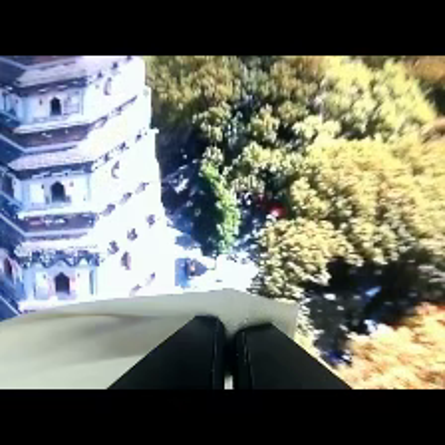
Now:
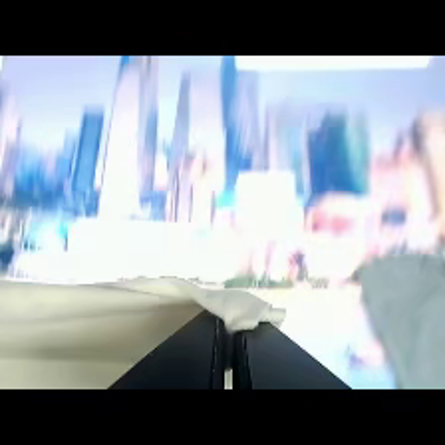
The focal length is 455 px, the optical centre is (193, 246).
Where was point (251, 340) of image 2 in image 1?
on the gripper
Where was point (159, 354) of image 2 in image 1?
on the gripper
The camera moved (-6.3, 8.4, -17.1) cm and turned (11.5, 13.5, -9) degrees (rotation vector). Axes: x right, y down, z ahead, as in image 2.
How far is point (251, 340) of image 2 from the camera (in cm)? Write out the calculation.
Same point in image 1: it moves with the camera, so can't triangulate
Estimated depth: about 13.5 cm
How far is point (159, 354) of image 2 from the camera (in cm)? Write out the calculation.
Same point in image 1: it moves with the camera, so can't triangulate
Estimated depth: about 11.9 cm
